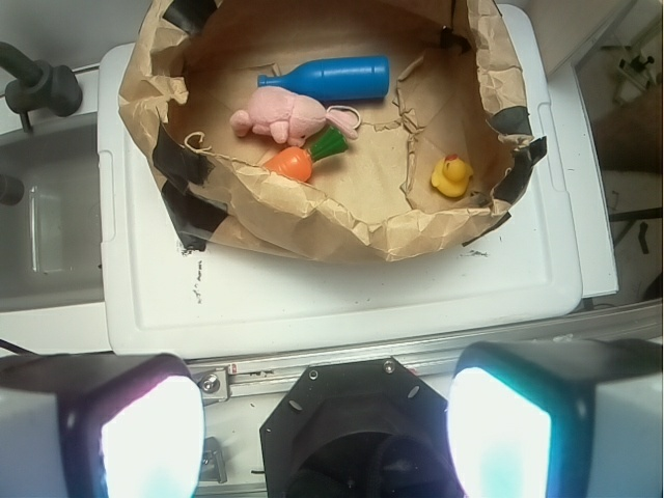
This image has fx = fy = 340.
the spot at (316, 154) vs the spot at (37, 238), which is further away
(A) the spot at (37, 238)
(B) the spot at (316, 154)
(A)
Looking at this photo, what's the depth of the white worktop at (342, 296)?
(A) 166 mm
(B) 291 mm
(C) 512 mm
(B)
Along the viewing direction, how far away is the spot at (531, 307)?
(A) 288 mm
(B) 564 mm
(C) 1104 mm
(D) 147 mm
(A)
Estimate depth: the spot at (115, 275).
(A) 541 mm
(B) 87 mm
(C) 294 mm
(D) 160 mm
(C)
